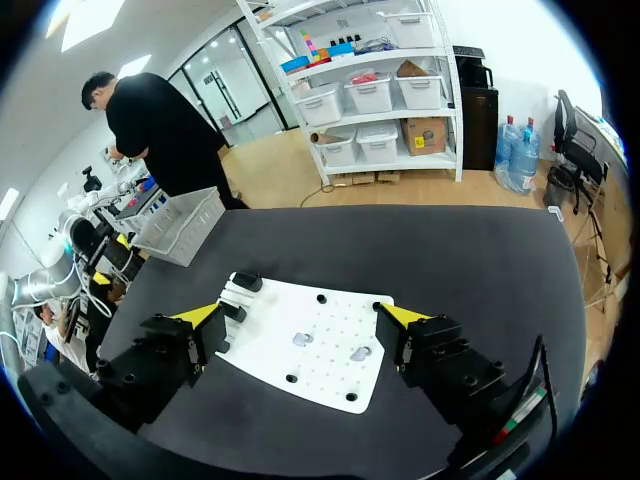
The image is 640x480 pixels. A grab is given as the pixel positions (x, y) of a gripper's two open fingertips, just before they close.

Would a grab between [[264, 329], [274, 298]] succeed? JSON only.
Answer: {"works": false, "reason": "misses"}

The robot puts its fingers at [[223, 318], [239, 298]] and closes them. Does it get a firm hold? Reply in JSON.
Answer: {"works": false, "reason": "misses"}

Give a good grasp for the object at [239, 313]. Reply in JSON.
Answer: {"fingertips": [[244, 334], [245, 303]]}

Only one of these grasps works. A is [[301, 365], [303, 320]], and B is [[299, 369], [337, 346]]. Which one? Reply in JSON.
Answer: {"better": "A", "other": "misses"}

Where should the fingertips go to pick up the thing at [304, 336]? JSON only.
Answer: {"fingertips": [[288, 344], [322, 339]]}

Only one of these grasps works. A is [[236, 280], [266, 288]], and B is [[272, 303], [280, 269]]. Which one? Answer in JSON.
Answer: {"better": "A", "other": "misses"}

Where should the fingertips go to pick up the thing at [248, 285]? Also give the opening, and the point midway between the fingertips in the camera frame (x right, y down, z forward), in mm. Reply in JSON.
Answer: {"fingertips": [[240, 299], [254, 269]], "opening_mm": 63, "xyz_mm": [-106, 88, 356]}

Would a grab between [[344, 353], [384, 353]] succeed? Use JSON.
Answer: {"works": false, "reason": "slips"}

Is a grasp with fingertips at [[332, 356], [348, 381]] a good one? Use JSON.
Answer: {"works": false, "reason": "misses"}

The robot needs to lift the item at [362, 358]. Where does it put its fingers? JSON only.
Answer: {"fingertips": [[354, 347], [370, 361]]}

